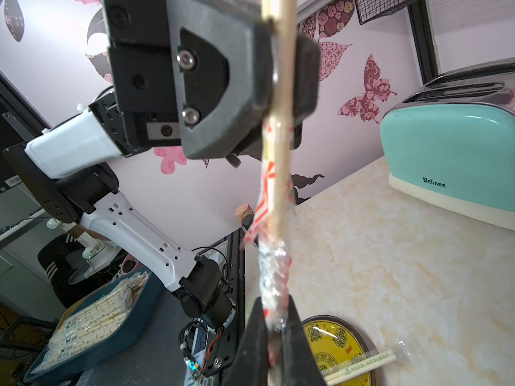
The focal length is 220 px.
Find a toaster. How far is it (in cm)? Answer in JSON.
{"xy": [487, 140], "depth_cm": 29.2}
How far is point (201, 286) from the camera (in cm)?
40.9
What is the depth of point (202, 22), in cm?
6.6
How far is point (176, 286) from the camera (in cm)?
39.1
